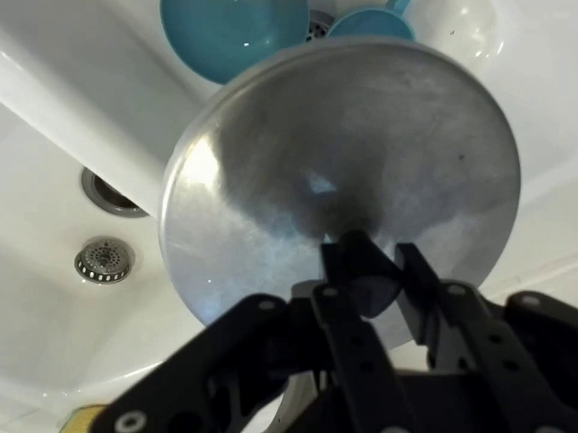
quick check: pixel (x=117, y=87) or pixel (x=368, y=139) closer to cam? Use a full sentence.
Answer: Of pixel (x=117, y=87) and pixel (x=368, y=139), the lower depth value goes to pixel (x=368, y=139).
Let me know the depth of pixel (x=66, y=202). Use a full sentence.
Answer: Pixel (x=66, y=202) has a depth from the camera of 64.5 centimeters.
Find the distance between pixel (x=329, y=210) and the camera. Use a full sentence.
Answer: The camera sees pixel (x=329, y=210) at a depth of 17.4 centimeters.
